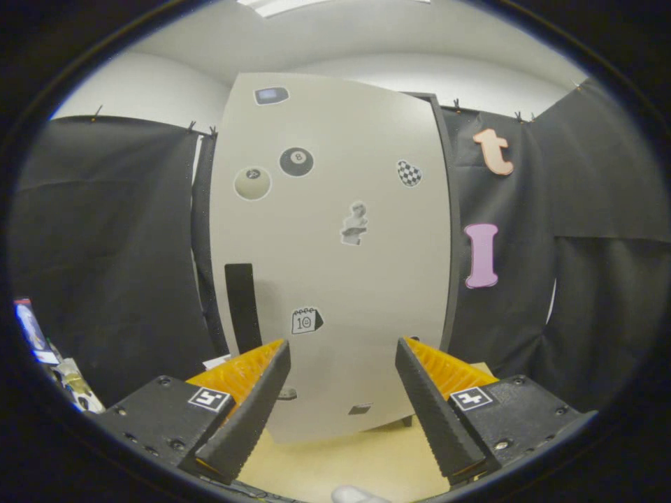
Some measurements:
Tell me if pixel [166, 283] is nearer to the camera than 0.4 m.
No.
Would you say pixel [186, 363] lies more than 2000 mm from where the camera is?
No.
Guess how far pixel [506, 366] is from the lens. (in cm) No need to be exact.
~67 cm.
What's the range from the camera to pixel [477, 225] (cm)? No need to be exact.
~74 cm.
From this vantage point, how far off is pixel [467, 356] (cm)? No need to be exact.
~76 cm.
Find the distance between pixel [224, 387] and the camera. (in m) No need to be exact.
~0.08 m.
